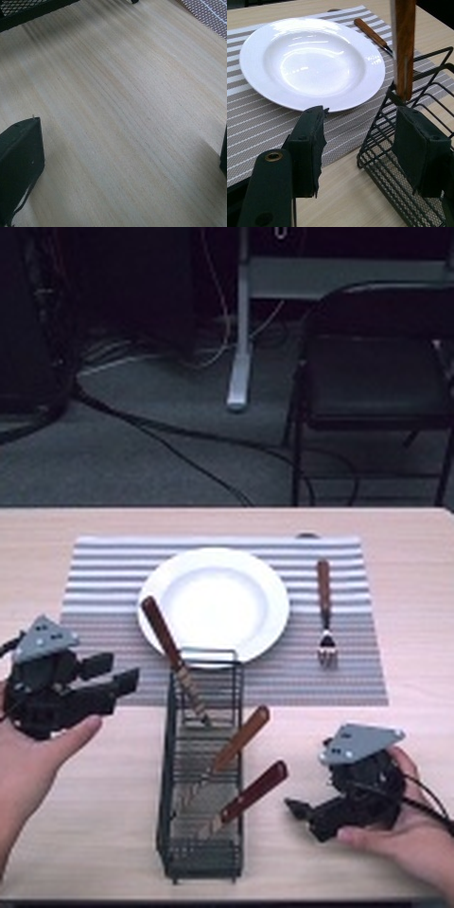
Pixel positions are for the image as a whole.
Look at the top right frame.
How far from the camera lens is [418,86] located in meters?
0.352

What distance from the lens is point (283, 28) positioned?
0.339 metres

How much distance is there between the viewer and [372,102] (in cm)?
31.3

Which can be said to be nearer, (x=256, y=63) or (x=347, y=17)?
(x=256, y=63)

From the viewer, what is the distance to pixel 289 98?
254mm

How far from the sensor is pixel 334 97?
27.7cm

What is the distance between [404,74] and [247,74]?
21.1cm

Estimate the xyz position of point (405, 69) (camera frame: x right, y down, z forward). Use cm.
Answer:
(3.8, -2.6, 12.1)

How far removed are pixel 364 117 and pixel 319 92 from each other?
0.075m

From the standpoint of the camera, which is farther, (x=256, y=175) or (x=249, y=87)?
(x=249, y=87)

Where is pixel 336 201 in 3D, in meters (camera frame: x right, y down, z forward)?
(-0.004, 0.095, 0.220)

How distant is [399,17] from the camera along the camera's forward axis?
0.325ft

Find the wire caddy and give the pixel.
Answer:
(435, 117)

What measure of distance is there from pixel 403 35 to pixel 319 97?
7.52 inches

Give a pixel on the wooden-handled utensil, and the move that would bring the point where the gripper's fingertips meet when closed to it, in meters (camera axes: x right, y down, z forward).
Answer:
(404, 46), offset (0.023, -0.043, -0.004)

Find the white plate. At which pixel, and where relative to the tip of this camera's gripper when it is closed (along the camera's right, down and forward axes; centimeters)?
[311,60], offset (-5.8, -9.3, 22.4)

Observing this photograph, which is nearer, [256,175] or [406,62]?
[256,175]

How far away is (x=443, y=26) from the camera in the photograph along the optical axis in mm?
503

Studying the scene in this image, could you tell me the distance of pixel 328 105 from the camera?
258mm

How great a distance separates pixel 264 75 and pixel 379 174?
0.636 feet
